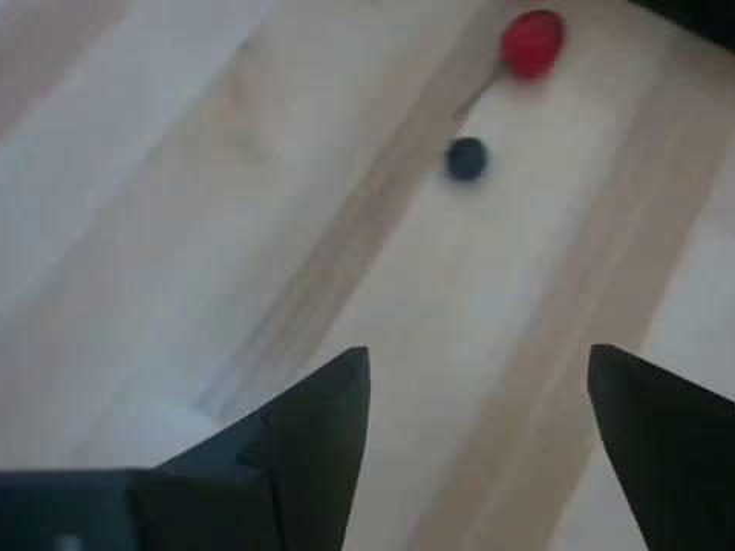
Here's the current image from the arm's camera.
Operator: Grasp planning: width of the tiny dark ball at (466, 158)? Use m. Leave out the unit.
Robot: 0.015
Operator: What's the camera's distance to the tiny dark ball at (466, 158)? Use m. Leave out the unit.
Robot: 0.173
Operator: distance camera the small red berry at (533, 43)
Use m. Leave out the unit.
Robot: 0.175
